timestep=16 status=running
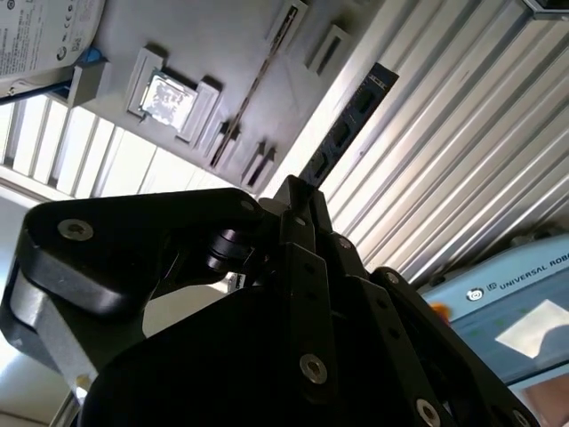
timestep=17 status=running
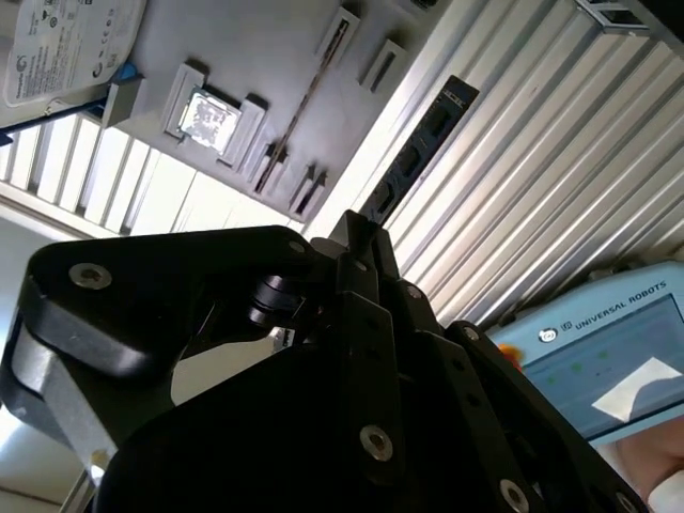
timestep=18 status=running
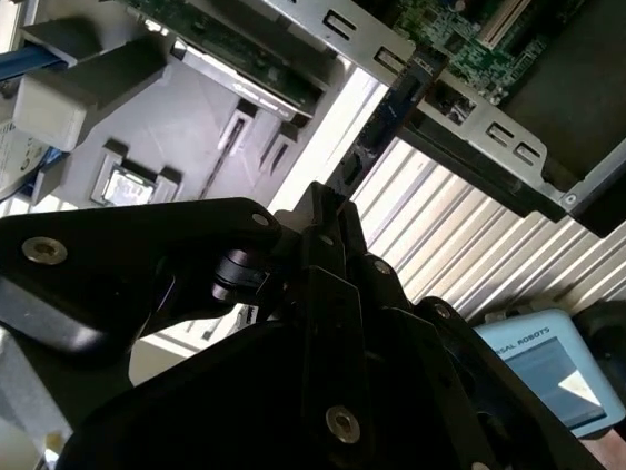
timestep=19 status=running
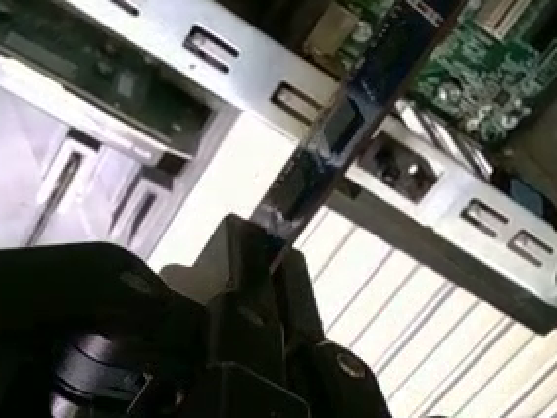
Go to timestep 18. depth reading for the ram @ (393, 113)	14.3 cm.
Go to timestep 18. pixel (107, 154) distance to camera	34.1 cm.
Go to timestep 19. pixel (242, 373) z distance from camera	9.6 cm.
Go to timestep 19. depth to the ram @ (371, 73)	14.6 cm.
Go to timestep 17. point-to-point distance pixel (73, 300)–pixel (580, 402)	49.5 cm.
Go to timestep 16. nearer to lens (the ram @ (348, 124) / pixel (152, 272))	Pixel (152, 272).
